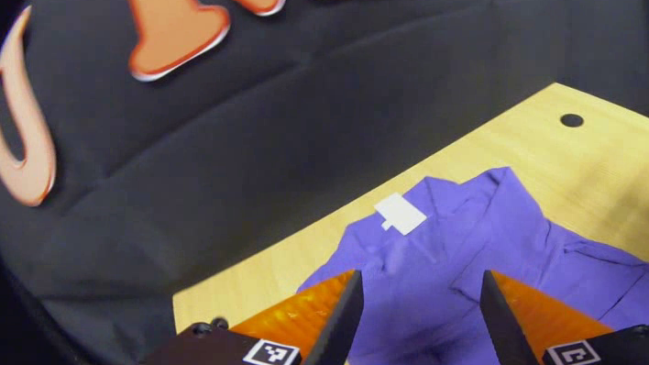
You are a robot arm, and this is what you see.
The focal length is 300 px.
[request] Tell me how far into the scene the point at (226, 300) sits, measured from the camera.
a. 76.6 centimeters
b. 52.1 centimeters
[reply] b. 52.1 centimeters
[request] Would the point at (592, 246) be more than 12 centimeters from the camera in this shot?
a. No
b. Yes
[reply] b. Yes
[request] How far away does the point at (593, 169) sit from the point where this was shot?
a. 118.1 centimeters
b. 64.7 centimeters
c. 35.4 centimeters
d. 215.8 centimeters
[reply] c. 35.4 centimeters
[request] nearer the camera? the point at (496, 67) or the point at (207, 103)
a. the point at (496, 67)
b. the point at (207, 103)
[reply] b. the point at (207, 103)
[request] For this image, determine the depth of the point at (644, 87).
a. 68.8 centimeters
b. 16.5 centimeters
c. 33.7 centimeters
d. 8.0 centimeters
[reply] c. 33.7 centimeters
[request] Range to the point at (448, 324)?
a. 30.1 centimeters
b. 63.3 centimeters
[reply] a. 30.1 centimeters
